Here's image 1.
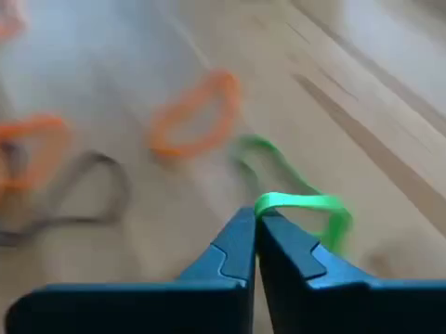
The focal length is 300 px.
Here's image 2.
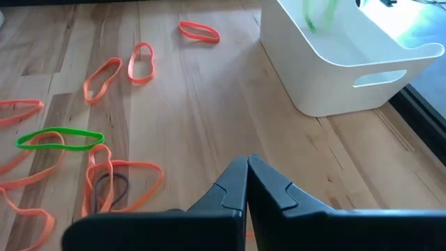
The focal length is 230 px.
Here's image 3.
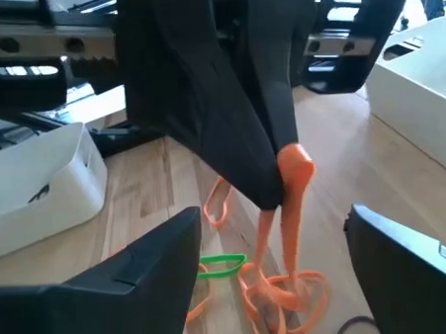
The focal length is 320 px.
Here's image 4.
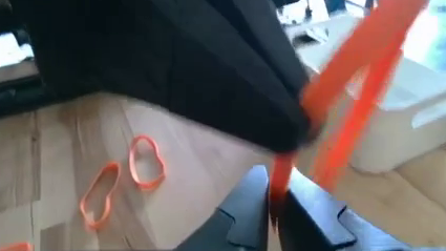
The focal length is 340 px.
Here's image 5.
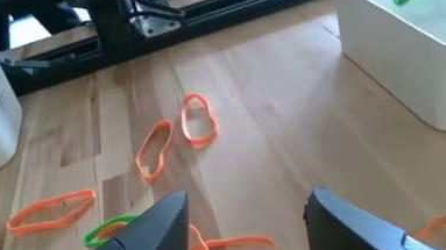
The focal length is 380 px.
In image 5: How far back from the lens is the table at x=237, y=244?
26.3 cm
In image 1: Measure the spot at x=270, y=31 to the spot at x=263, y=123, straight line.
8.4 cm
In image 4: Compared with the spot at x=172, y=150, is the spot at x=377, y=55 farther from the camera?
nope
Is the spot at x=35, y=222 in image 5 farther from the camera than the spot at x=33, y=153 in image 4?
nope
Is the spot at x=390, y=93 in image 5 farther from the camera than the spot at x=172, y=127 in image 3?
yep
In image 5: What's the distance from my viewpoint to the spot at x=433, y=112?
29.9 cm
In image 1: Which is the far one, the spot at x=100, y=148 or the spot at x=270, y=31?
the spot at x=270, y=31
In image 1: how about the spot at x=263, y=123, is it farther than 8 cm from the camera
yep
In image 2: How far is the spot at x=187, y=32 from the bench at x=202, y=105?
15.5 cm
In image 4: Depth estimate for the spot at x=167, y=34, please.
7.4 cm
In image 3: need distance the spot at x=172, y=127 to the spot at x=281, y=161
5.3 cm
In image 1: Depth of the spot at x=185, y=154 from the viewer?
18.2 cm
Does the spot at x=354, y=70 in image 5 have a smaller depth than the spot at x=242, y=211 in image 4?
nope
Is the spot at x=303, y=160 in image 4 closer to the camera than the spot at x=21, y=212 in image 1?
nope
